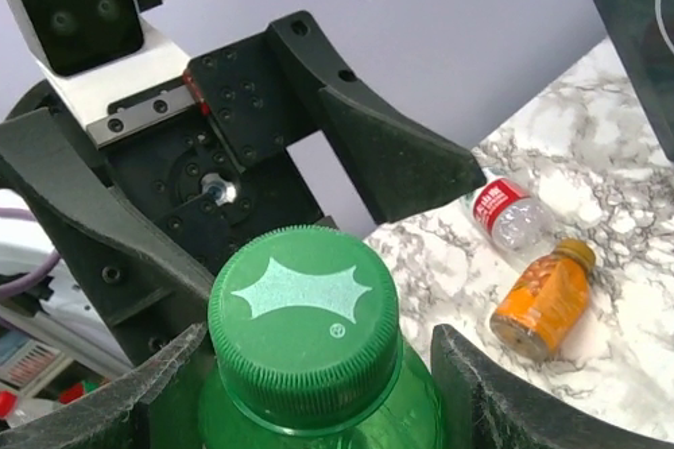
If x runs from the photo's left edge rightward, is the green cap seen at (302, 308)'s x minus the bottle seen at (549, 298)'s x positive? no
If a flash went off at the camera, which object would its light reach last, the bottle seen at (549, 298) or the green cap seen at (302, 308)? the bottle
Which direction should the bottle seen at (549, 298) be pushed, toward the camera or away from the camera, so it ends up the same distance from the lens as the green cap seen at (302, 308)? toward the camera
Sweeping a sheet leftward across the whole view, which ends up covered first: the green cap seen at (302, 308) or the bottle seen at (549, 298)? the bottle
